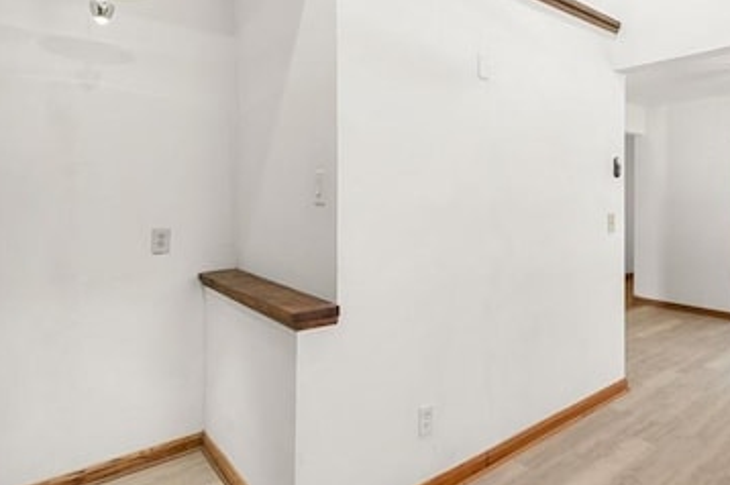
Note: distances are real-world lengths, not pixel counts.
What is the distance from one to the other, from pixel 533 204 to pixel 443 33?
1.05m

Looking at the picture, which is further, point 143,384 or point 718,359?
point 718,359

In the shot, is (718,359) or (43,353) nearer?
(43,353)

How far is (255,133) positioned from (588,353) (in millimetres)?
2380

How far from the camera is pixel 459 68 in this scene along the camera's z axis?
2.21 meters

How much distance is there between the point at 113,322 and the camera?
266 cm

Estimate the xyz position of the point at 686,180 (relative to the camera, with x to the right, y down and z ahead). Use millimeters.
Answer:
(3825, -735, 5178)

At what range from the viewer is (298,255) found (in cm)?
221

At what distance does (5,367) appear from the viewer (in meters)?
2.47

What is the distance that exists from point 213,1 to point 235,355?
1.86m

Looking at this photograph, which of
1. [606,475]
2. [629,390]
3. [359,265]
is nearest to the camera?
[359,265]

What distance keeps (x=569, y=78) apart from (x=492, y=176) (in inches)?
36.8

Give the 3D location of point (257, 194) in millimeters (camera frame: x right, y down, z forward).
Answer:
(-504, -256, 2579)

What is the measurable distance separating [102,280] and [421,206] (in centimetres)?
158

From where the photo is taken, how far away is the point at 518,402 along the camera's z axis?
260 centimetres

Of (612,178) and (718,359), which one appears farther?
(718,359)

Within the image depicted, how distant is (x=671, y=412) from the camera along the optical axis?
292 cm

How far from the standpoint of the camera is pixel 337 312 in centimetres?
191

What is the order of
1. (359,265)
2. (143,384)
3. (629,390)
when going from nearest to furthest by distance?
(359,265)
(143,384)
(629,390)

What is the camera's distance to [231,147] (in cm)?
284

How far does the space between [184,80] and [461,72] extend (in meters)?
1.46

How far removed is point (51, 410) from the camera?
2568mm

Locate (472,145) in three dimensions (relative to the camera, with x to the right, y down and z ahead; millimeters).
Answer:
(536, -476, 2282)
